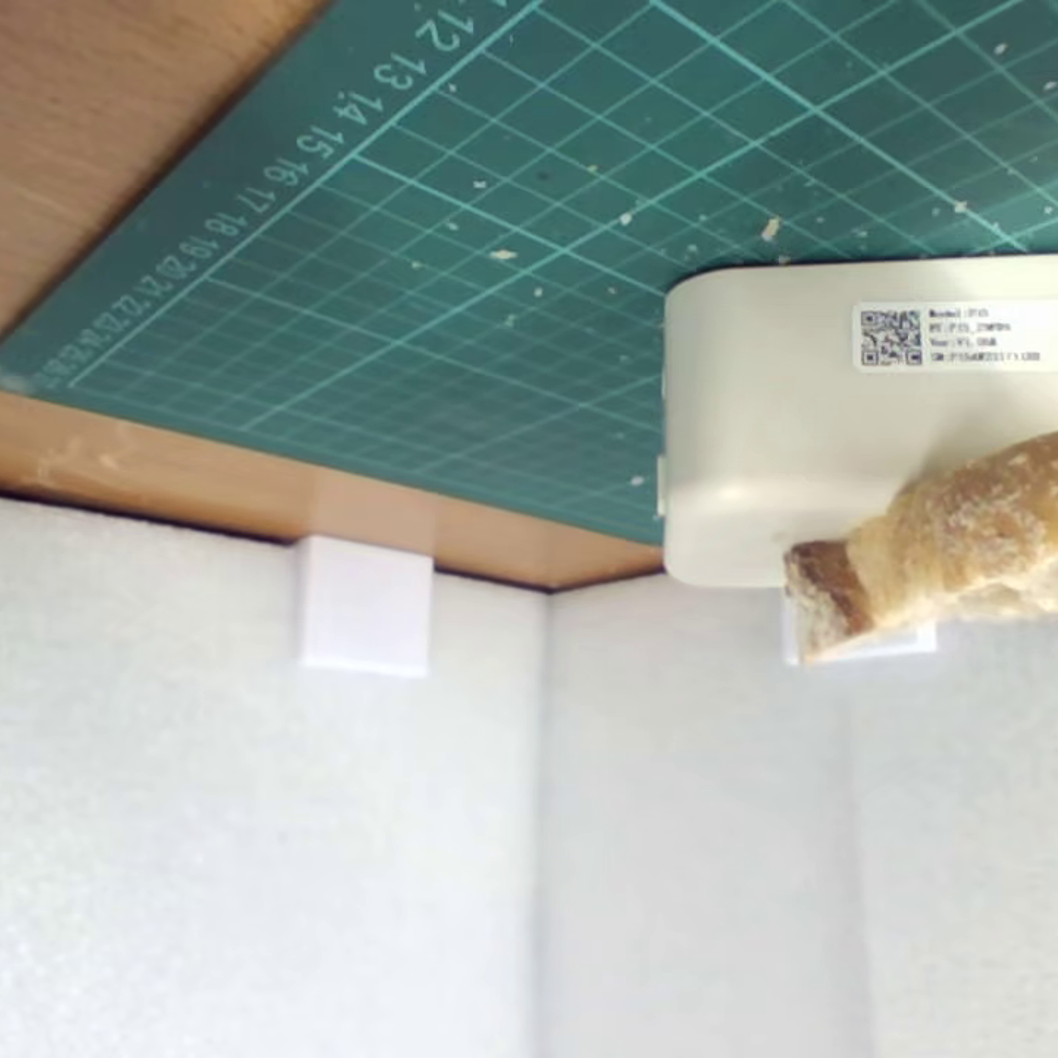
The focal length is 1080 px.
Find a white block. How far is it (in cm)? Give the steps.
Position in the image: (366, 585)
Edge pixels: (298, 603), (431, 610)
Apparent size = √((431 − 298)² + (610 − 603)²) = 133 px
Physical size ≈ 7.3 cm
Distance from the camera = focal length × physical size ÷ apparent size = 1080 × 7.3 ÷ 133 = 59.3 cm
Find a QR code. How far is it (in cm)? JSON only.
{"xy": [889, 325], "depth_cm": 25.9}
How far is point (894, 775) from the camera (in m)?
0.473
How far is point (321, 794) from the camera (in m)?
0.541
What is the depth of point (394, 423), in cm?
38.6
